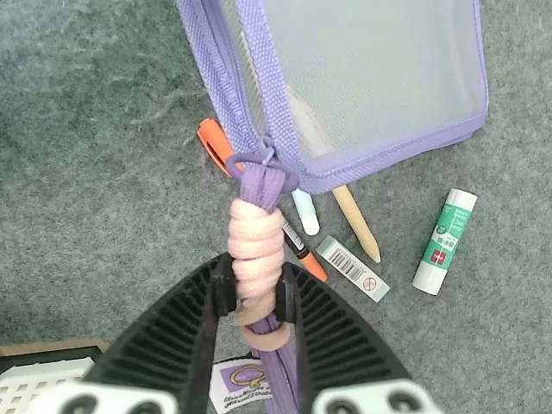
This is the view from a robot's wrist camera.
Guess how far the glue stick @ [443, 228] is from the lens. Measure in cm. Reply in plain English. 29.5 cm.
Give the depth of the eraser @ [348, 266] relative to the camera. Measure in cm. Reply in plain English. I'd say 27.9 cm.
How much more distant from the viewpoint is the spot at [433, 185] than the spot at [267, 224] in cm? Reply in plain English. 18.0 cm behind.
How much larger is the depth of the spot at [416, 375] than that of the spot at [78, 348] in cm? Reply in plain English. I'd say 6.3 cm.
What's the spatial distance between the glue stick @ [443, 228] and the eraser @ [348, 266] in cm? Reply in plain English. The distance is about 8.2 cm.
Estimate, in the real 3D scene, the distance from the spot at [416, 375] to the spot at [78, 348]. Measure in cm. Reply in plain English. Best guess: 25.8 cm.
